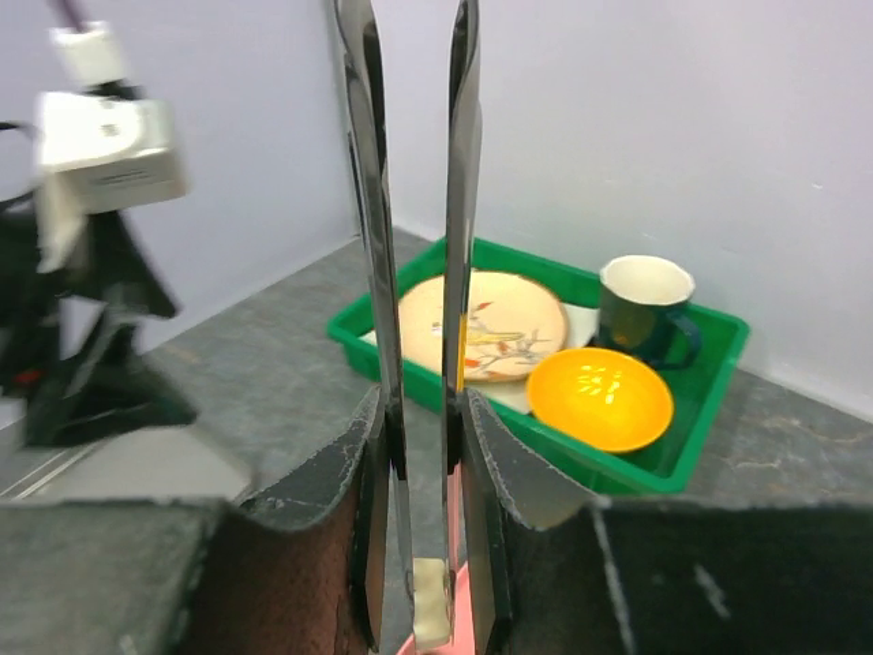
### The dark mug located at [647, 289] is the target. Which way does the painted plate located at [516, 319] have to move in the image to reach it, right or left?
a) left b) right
b

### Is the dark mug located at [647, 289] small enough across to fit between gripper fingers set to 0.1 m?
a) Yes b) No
a

